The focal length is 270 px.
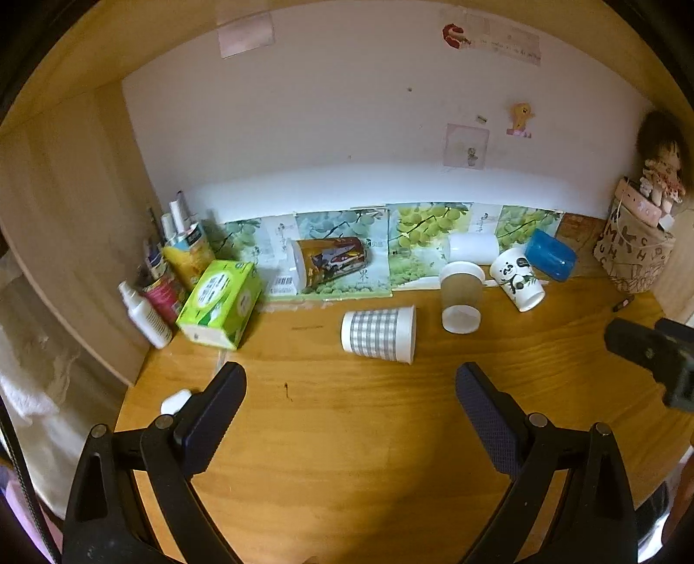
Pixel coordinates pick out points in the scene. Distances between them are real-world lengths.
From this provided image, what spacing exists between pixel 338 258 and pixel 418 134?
0.226m

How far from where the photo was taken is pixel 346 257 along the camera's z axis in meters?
0.413

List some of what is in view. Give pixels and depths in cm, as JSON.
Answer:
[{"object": "white cup", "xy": [473, 248], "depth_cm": 41.1}, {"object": "brown-sleeved cup", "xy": [462, 296], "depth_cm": 32.7}, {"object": "panda cup", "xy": [517, 279], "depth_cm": 34.3}, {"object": "picture-printed cup", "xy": [330, 260], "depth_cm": 40.2}, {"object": "blue cup", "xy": [550, 254], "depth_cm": 38.6}, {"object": "wooden desk", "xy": [347, 434], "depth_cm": 26.9}]

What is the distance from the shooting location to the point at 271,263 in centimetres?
49.8

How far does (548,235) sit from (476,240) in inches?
6.42

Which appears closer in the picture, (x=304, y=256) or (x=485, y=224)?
(x=304, y=256)

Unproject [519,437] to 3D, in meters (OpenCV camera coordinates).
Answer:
(0.051, 0.044, 0.058)

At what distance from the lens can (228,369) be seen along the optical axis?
0.323ft

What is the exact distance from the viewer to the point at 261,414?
29.2 centimetres

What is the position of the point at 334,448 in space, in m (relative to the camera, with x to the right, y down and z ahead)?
(-0.015, 0.175, 0.258)

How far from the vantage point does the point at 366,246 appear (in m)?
0.477

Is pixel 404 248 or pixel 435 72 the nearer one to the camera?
pixel 435 72

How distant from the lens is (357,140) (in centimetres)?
34.5

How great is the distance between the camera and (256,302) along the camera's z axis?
42.8 cm

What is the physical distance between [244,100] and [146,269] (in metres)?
0.289

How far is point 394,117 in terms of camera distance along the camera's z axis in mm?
317

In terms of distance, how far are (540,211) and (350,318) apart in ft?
1.344

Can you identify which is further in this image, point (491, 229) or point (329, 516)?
point (491, 229)
